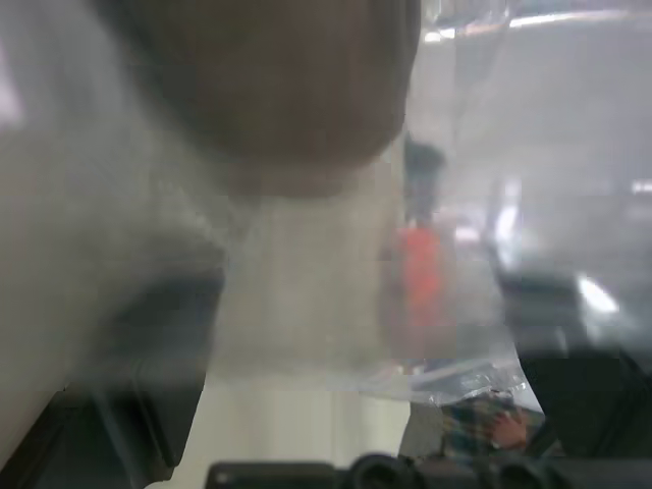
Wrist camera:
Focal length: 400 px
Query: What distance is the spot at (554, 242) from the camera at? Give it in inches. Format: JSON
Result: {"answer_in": 5.7}
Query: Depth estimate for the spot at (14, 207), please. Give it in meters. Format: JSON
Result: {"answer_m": 0.095}
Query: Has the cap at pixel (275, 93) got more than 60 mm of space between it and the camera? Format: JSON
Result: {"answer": true}
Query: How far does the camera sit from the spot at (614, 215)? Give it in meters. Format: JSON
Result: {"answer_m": 0.151}
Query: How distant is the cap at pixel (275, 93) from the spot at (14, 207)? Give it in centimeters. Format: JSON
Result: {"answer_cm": 6.8}
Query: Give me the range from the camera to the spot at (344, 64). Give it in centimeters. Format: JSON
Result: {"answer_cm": 9.2}
